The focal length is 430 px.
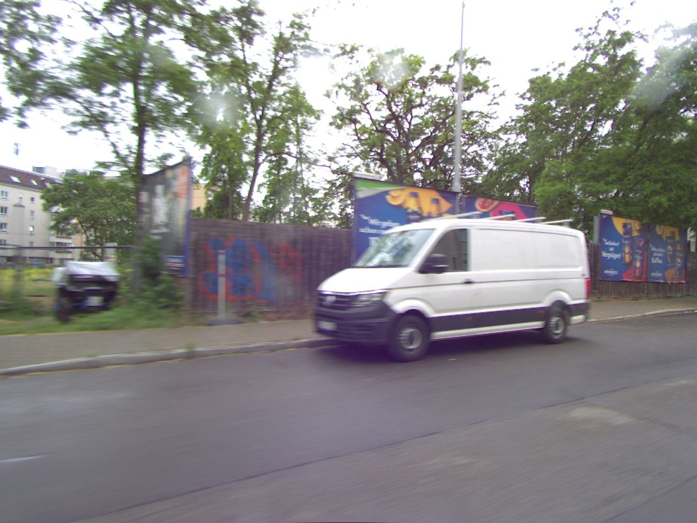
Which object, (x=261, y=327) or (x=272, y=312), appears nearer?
(x=261, y=327)

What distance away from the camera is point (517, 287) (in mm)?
7935

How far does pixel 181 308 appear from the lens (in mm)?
9502

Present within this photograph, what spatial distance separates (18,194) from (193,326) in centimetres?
8628

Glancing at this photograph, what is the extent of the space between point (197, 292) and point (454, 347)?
18.6ft

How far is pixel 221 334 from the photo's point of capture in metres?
8.14

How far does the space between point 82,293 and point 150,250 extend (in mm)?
1762

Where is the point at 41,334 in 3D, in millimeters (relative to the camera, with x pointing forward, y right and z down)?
(7750, -5567, 1274)

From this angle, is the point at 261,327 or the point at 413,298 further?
the point at 261,327

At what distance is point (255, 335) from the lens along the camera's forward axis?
26.5 ft

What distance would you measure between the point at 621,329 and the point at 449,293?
220 inches

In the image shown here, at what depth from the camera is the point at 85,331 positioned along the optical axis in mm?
8229

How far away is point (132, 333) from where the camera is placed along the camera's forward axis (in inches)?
318

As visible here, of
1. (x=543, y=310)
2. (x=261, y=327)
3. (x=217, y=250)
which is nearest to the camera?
(x=543, y=310)

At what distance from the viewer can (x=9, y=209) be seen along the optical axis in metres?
73.3

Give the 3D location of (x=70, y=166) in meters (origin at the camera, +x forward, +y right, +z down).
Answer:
(73.24, -47.59, -15.58)

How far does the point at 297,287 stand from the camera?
427 inches

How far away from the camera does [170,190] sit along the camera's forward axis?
1025cm

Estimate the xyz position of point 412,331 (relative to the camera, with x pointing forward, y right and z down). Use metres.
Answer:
(6.82, 1.02, 1.07)

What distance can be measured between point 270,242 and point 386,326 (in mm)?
4877

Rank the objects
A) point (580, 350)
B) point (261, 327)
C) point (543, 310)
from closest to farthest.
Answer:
point (580, 350)
point (543, 310)
point (261, 327)

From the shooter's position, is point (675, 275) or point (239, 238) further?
point (675, 275)

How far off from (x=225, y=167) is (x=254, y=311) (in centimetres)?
2472
